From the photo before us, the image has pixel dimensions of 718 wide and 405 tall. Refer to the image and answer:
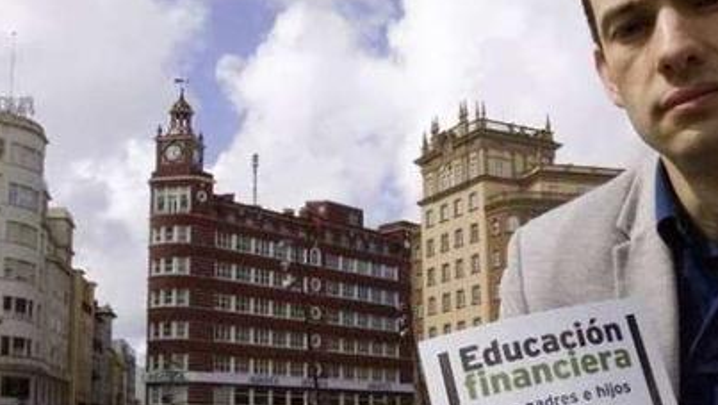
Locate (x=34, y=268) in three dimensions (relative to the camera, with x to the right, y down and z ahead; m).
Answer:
(-25.59, 5.36, 72.18)

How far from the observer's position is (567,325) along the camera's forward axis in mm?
1199

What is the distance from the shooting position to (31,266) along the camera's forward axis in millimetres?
71886

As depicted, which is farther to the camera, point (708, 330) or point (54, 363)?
point (54, 363)

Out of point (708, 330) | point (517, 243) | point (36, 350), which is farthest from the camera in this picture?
point (36, 350)

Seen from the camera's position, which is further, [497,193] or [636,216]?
[497,193]

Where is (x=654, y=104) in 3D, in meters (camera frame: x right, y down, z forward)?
(0.54, -0.18, 1.63)

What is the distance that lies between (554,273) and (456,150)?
7688 centimetres

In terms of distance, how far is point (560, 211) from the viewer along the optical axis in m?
1.94

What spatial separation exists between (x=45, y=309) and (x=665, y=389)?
79.3m

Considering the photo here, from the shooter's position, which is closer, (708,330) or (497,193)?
(708,330)

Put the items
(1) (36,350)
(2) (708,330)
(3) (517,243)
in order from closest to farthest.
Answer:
(2) (708,330) < (3) (517,243) < (1) (36,350)

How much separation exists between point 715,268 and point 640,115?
33cm

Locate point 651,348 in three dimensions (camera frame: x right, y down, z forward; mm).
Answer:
(398, 199, 1190)

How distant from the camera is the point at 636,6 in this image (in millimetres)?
1671

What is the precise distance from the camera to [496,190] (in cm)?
7435

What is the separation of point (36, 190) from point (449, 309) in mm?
35393

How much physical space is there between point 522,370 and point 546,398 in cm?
5

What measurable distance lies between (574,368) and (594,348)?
4cm

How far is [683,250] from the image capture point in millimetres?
1736

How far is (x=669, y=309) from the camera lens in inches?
64.1

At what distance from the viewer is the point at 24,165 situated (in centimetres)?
7302

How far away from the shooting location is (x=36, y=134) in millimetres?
74754
